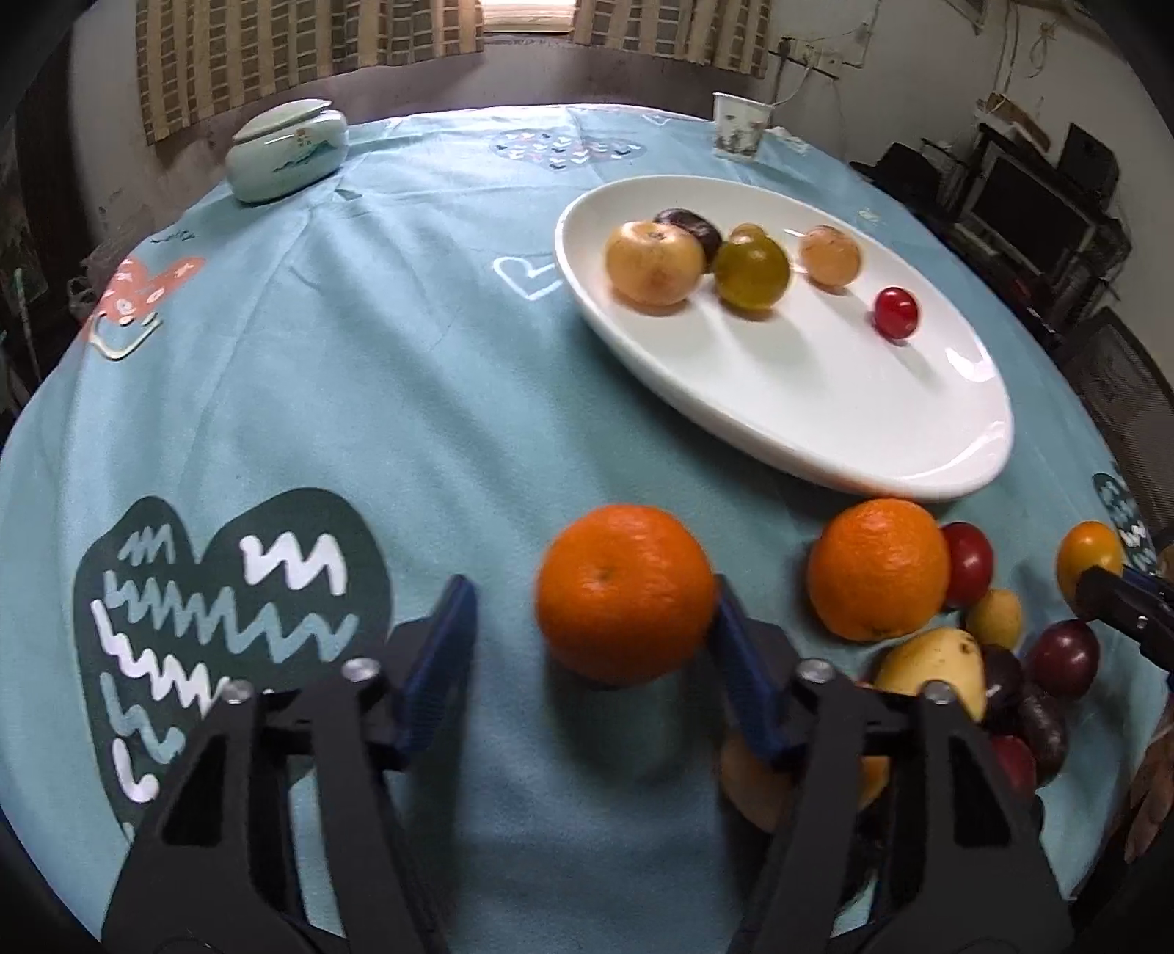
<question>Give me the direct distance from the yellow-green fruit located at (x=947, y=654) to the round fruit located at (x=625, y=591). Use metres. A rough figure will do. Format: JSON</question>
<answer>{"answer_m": 0.10}</answer>
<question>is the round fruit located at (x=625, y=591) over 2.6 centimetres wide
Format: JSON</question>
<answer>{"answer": true}</answer>
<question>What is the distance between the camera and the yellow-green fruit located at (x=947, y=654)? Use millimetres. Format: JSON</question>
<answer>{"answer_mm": 87}</answer>
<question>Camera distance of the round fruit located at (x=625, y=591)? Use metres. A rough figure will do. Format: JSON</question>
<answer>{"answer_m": 0.09}</answer>
